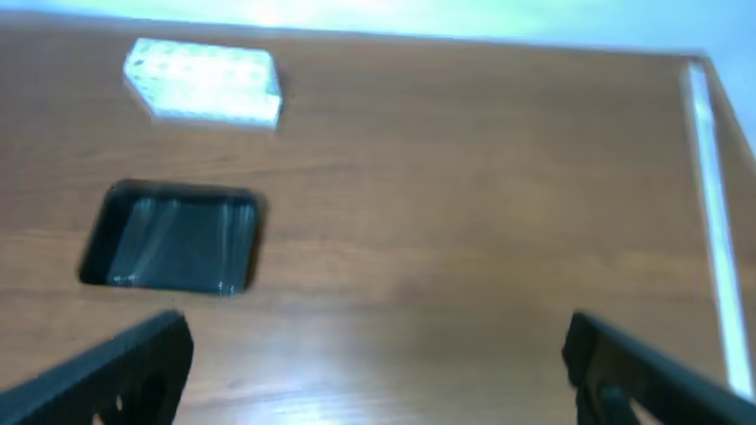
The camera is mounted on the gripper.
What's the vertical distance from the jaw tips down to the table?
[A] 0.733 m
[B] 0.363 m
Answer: B
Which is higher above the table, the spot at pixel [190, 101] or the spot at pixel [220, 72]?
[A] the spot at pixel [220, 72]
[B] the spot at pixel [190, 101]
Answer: A
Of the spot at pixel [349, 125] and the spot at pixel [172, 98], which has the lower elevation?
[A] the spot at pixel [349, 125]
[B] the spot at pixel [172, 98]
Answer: A
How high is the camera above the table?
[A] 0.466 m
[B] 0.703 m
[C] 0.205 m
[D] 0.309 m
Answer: A
